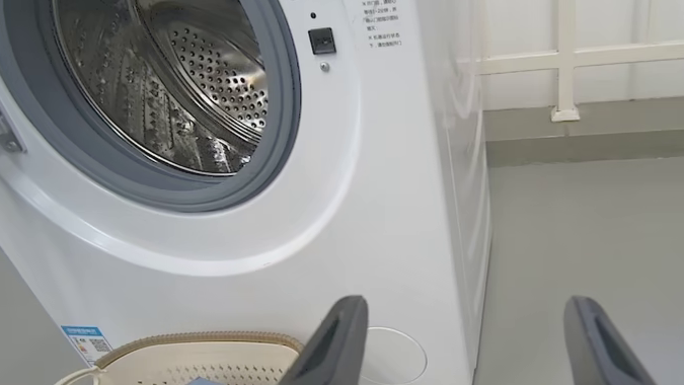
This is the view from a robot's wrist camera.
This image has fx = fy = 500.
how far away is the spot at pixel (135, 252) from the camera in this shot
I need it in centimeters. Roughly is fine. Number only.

67

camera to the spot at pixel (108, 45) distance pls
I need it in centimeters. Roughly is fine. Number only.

67

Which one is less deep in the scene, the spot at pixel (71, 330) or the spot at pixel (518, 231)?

spot at pixel (71, 330)

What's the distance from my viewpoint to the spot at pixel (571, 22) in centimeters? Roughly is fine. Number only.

110

